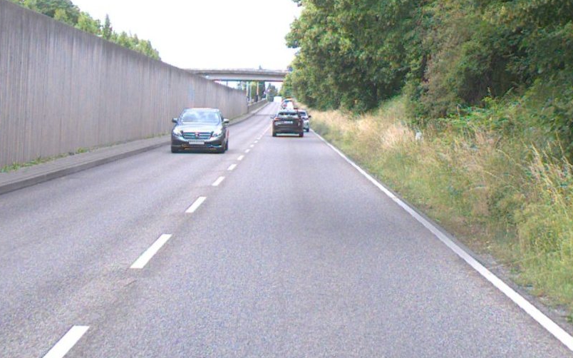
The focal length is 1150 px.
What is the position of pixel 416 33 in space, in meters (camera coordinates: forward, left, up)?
(33.74, -3.85, 4.10)

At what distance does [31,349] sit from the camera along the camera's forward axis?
7.47 meters

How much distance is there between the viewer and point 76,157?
2997 cm

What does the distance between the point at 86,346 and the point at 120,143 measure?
33233 mm

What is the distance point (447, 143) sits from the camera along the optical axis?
2362 cm

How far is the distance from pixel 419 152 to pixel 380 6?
775 cm

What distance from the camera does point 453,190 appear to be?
799 inches

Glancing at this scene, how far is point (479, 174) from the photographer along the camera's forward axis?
63.1ft

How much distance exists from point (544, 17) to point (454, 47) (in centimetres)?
1612

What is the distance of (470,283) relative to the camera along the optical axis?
10456mm

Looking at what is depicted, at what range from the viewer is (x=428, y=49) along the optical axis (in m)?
33.8

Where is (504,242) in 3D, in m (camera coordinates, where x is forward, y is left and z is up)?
(13.01, -2.47, -0.68)

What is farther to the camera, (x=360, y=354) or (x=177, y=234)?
(x=177, y=234)

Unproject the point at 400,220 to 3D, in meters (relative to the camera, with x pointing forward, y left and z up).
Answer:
(16.35, -1.61, -0.56)

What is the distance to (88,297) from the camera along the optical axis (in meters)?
9.48

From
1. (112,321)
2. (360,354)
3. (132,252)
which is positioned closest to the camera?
(360,354)

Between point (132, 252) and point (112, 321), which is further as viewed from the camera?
point (132, 252)

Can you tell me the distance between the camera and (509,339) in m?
7.93

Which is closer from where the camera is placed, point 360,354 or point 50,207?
point 360,354

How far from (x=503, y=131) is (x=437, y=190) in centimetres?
203

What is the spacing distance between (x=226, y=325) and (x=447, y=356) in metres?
1.79

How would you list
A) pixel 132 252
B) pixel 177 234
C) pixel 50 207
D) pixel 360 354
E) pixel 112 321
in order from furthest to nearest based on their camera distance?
pixel 50 207, pixel 177 234, pixel 132 252, pixel 112 321, pixel 360 354

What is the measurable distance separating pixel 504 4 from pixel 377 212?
15.3 feet
